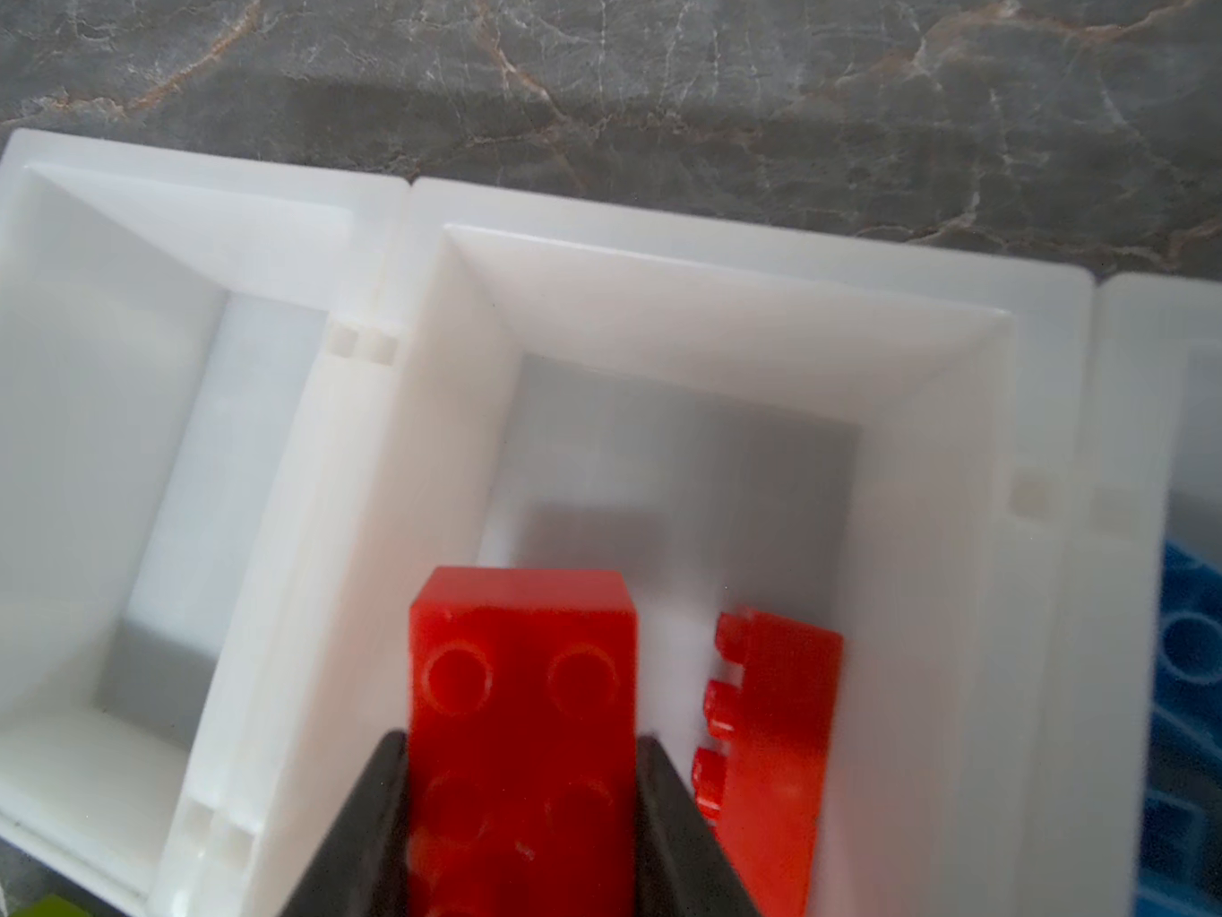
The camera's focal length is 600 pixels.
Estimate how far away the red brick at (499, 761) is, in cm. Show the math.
Actual size ~ 3.0 cm
Edge pixels: (409, 761), (635, 763)
Size in the image = sqrt((635 - 409)**2 + (763 - 761)**2) = 226 px
Distance from the camera = focal length * actual size / size in the image = 600 * 3.0 / 226 = 8.0 cm
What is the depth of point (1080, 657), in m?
0.085
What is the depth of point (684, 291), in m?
0.118
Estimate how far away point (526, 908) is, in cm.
7.8
